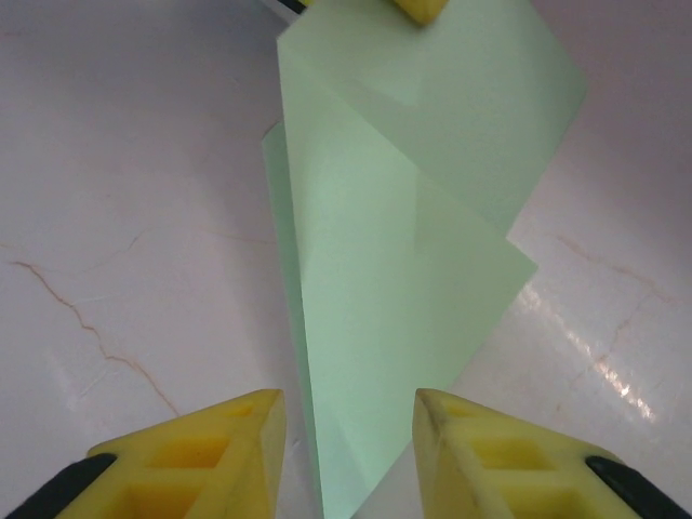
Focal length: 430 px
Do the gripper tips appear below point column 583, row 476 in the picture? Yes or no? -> no
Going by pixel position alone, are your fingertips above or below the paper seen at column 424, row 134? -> below
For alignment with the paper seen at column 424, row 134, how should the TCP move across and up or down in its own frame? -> right by 1.0 inches, up by 1.8 inches
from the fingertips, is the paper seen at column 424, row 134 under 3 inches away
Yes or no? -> no
